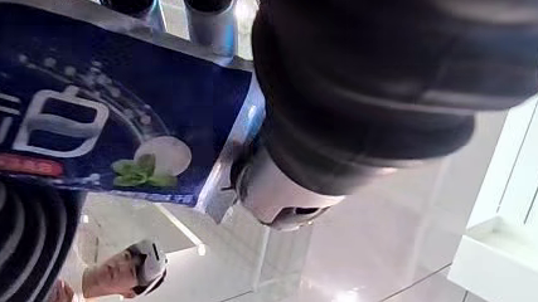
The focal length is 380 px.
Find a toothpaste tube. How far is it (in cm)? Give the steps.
Position in the image: (86, 101)
Edge pixels: (60, 187), (120, 14)
Size in pixels = √((120 − 60)² + (187 − 14)²) = 183 px
Real size ≈ 5.0 cm
Depth = focal length × real size ÷ size in pixels = 380 × 5.0 ÷ 183 = 10.4 cm
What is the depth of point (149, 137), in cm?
10.8
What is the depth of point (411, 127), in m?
0.063
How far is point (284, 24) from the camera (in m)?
0.057
